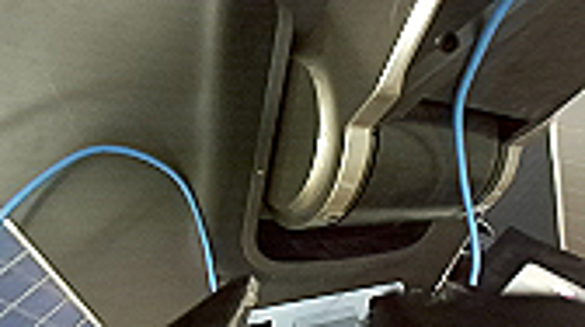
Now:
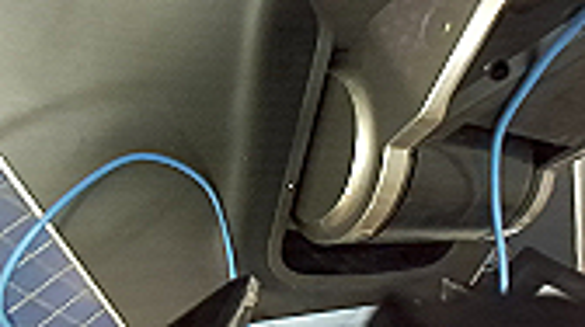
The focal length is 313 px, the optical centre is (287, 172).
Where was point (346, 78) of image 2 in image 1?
[307, 61]
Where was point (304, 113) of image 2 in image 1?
[269, 99]
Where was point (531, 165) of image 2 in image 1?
[495, 140]
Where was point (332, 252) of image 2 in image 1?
[311, 239]
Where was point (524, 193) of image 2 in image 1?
[491, 168]
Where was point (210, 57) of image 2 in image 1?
[172, 49]
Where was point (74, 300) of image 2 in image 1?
[55, 311]
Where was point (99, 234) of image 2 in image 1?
[67, 233]
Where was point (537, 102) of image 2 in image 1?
[490, 75]
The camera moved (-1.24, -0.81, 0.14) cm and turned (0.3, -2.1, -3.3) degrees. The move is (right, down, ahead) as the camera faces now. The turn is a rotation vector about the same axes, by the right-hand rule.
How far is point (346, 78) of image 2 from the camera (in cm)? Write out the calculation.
Match in image 1: (307, 61)
Lens distortion: small
Without the rotation = (307, 61) rotated by (-0.3, 2.1, 3.3) degrees = (325, 64)
Disparity in x = 325 - 346 = -21 px
Pixels from centre = 325 - 287 = 38 px
Depth = (focal length * move right - pixels from centre * move ahead) / disparity = (313 * (-1.24) - 38 * 0.14) / (-21) = (-388.12 - 5.32) / (-21) = -393.44 / (-21) = 18.7 cm
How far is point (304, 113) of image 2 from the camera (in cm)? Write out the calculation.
Match in image 1: (269, 99)
Lens distortion: small
Without the rotation = (269, 99) rotated by (-0.3, 2.1, 3.3) degrees = (285, 100)
Disparity in x = 285 - 304 = -19 px
Pixels from centre = 285 - 287 = -2 px
Depth = (focal length * move right - pixels from centre * move ahead) / disparity = (313 * (-1.24) - (-2) * 0.14) / (-19) = (-388.12 - (-0.28)) / (-19) = -387.84 / (-19) = 20.4 cm
